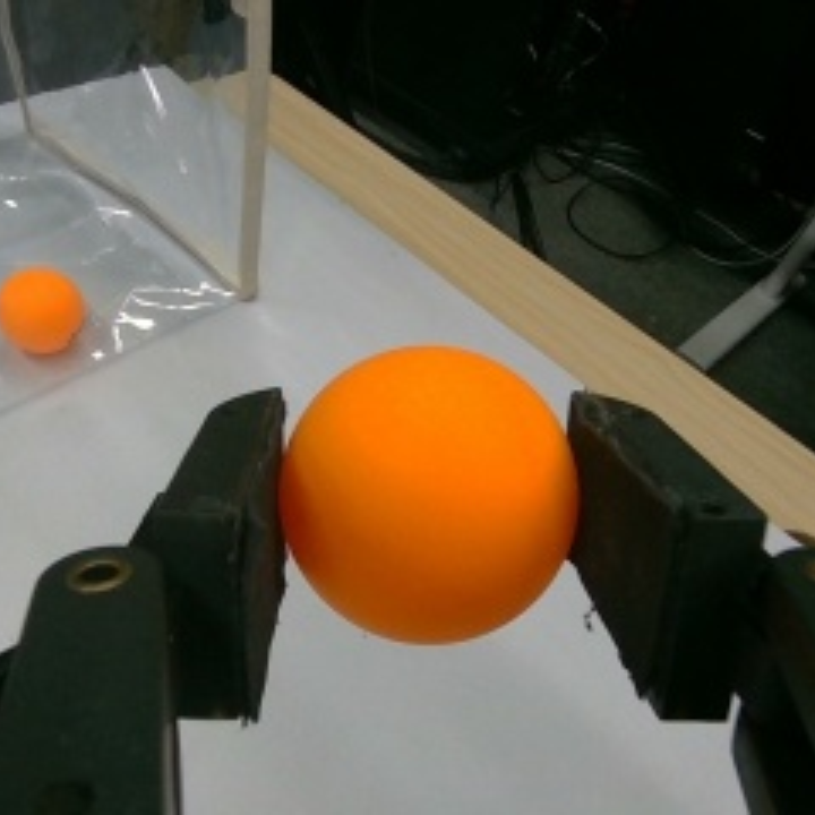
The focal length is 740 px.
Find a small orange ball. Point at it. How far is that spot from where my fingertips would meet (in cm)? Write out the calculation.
Where the fingertips would meet: at (424, 449), depth ≈ 11.2 cm
Small orange ball: at (39, 307), depth ≈ 33.7 cm
Ahead = object depth − fingertip depth = 33.7 − 11.2 = 22.5 cm
Right of the fingertips ≈ -15.8 cm
Down from the fingertips ≈ -5.2 cm
Straight-line distance = √(ahead² + right² + down²) = √(22.5² + (-15.8)² + (-5.2)²) = 28.0 cm
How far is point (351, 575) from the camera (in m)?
0.09
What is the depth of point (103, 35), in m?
0.47
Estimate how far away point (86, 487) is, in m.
0.32
